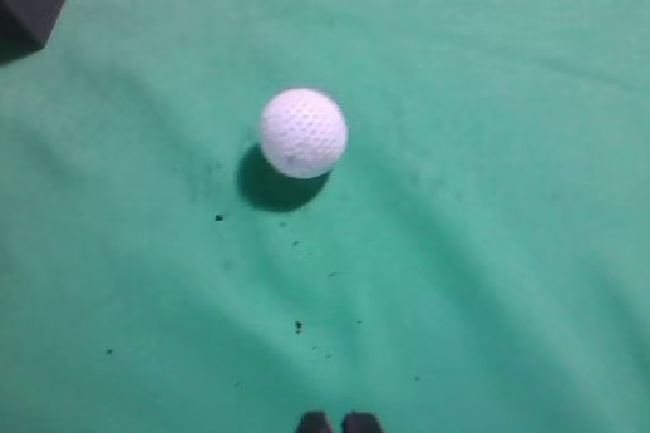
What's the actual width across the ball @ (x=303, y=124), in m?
Approximately 0.038 m.
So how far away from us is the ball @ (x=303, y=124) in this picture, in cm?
Looks like 26.7 cm.
